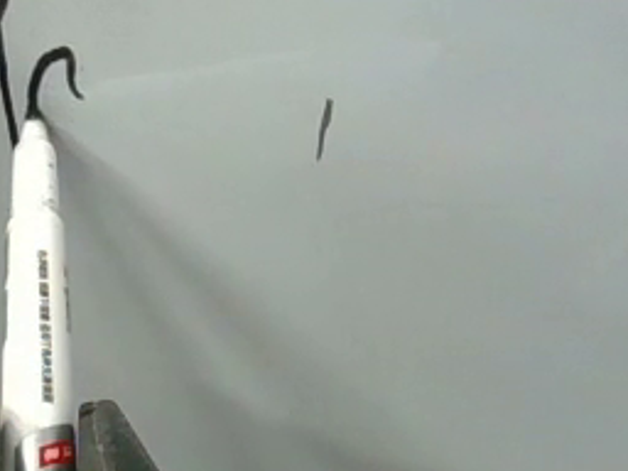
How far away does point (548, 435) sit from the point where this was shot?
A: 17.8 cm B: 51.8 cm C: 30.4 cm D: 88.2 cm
A
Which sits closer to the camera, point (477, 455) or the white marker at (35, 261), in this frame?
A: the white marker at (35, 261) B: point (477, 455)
A
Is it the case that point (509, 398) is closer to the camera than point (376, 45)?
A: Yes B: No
B
